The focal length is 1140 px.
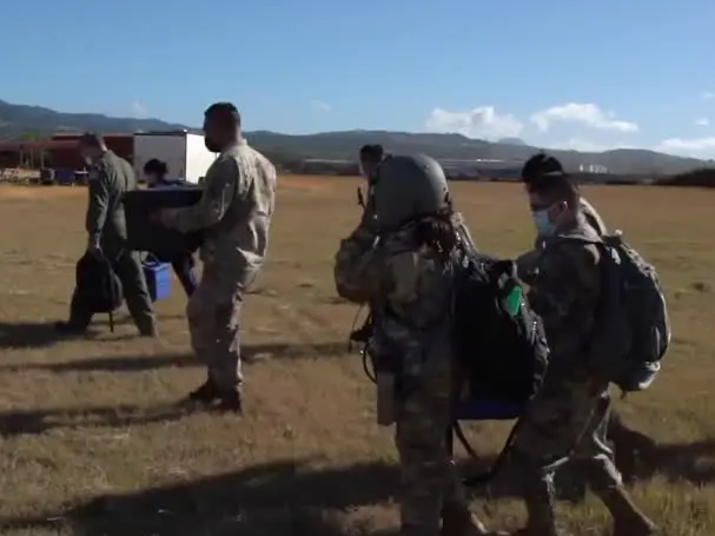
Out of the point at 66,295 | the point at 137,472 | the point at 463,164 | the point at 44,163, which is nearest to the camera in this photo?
the point at 137,472

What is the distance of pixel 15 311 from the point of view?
12.4 m

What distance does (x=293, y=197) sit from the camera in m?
48.6

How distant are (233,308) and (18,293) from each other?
24.1ft

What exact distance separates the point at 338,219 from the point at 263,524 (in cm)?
2900

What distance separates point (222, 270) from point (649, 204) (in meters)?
43.8

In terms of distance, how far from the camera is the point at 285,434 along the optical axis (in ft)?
23.9

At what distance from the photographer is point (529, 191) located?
18.1ft

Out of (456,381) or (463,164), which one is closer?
(456,381)

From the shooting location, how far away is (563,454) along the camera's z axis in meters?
5.17

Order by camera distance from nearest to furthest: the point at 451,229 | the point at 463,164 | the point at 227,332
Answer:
the point at 451,229, the point at 227,332, the point at 463,164

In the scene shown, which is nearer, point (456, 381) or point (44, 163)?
point (456, 381)

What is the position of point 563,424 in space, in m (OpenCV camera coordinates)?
(0.89, 0.69, 5.13)

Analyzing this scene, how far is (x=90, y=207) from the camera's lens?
10.3 meters

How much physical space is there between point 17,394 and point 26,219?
2331 centimetres

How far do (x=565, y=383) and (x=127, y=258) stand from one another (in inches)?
260

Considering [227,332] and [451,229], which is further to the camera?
[227,332]

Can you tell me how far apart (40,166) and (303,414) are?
1992 inches

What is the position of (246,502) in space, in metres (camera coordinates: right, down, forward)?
(-0.58, 1.22, 5.90)

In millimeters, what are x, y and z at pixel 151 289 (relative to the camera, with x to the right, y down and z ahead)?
(-2091, 214, 11424)

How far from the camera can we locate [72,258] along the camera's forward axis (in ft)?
63.1

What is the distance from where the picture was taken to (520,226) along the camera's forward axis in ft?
104

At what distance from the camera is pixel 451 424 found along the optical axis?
16.3ft
